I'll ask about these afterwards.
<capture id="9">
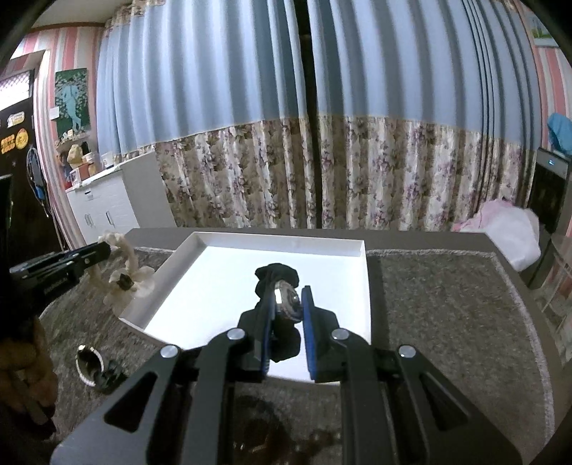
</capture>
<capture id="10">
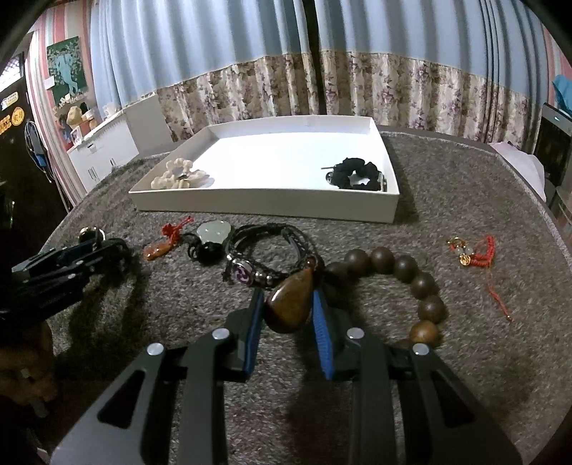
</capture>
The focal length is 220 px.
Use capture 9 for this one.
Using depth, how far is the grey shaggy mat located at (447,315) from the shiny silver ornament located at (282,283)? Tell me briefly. roughly 27.0 centimetres
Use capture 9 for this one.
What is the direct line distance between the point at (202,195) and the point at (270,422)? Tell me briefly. About 172.6 centimetres apart.
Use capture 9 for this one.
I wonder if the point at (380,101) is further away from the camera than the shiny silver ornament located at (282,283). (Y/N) Y.
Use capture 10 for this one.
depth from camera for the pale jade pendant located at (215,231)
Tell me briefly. Roughly 20.6 centimetres from the viewpoint.
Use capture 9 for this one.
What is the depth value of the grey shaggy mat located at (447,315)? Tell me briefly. Around 23.6 centimetres.
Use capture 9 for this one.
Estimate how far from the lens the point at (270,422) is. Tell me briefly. I'd say 15.9 centimetres.
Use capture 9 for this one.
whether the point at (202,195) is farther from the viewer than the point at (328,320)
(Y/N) Y.
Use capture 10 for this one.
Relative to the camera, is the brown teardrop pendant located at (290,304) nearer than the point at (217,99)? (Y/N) Y.
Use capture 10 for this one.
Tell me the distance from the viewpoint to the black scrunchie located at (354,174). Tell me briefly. 25.4 centimetres or so.
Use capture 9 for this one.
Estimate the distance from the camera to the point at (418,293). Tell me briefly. 28.2 centimetres or so.
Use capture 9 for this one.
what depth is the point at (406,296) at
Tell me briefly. 28.1 centimetres or so.
